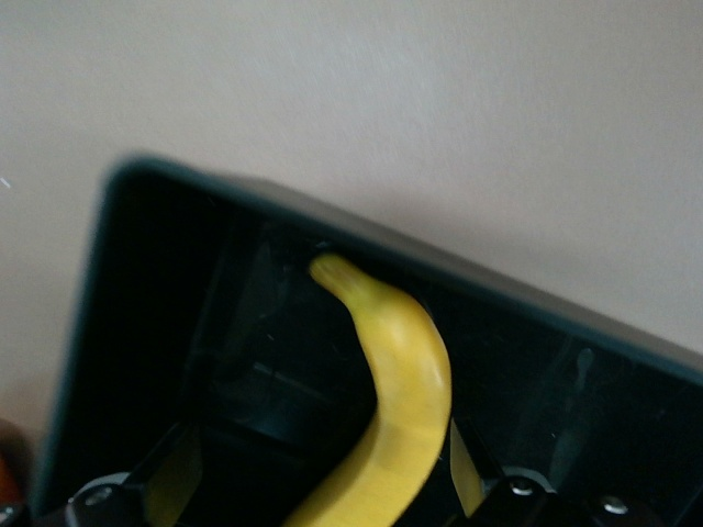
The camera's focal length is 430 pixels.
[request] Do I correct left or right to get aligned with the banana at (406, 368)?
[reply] right
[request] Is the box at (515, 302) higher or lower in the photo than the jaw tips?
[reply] Higher
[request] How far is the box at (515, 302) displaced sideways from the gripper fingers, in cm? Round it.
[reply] 6 to the right
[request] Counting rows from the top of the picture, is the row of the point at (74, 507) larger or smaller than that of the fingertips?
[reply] Larger
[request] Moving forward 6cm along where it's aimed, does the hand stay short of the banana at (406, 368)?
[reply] No
